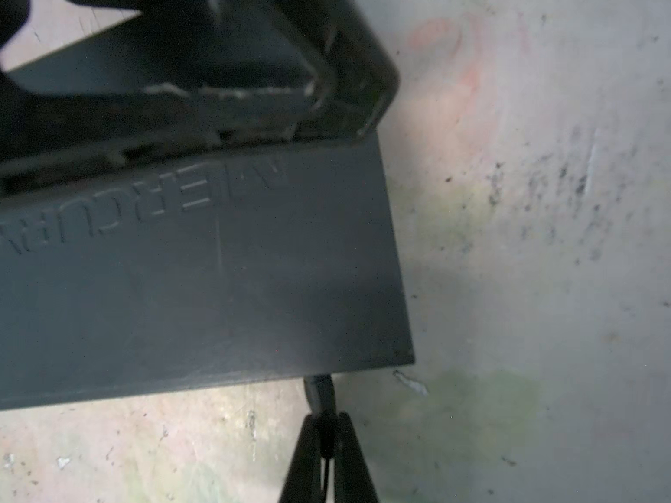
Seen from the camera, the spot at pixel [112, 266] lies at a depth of 0.087 m.
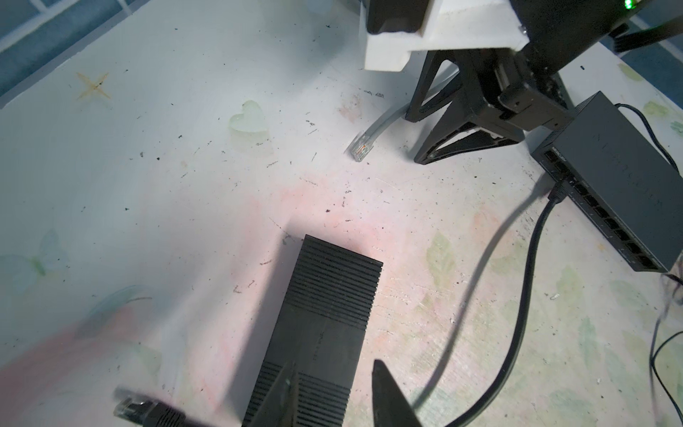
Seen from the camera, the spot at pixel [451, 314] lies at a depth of 0.219 m.
